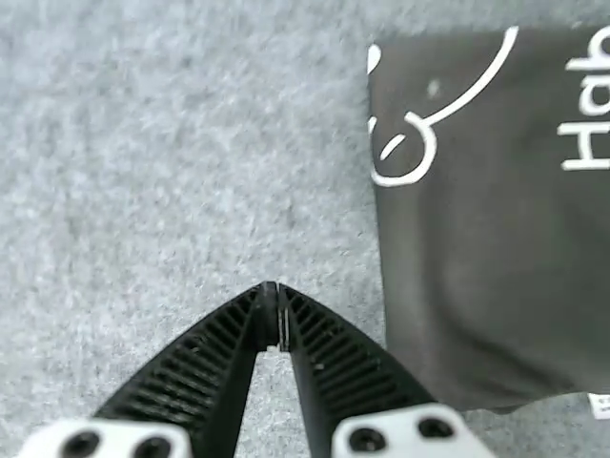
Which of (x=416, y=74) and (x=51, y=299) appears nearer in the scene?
(x=416, y=74)

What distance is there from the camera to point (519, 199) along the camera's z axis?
0.557ft

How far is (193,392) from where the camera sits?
0.280ft

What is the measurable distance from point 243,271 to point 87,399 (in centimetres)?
9.6

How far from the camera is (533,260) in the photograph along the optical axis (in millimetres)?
174

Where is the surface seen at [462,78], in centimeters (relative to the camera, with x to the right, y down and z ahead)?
(6.3, -5.4, 16.3)

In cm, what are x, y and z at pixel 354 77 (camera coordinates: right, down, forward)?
(2.3, -5.5, 16.3)

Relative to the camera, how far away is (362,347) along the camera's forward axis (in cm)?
9.8

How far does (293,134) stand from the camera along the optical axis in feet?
0.553

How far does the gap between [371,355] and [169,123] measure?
118 mm

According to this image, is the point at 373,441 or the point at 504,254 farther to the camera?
the point at 504,254

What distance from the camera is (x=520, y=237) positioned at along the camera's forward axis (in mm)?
173

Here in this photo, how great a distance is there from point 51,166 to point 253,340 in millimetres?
116

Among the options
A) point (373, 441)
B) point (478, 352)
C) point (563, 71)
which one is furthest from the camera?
point (478, 352)

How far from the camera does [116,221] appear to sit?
0.177 meters

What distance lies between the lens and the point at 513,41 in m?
0.159

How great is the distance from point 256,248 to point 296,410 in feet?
0.263
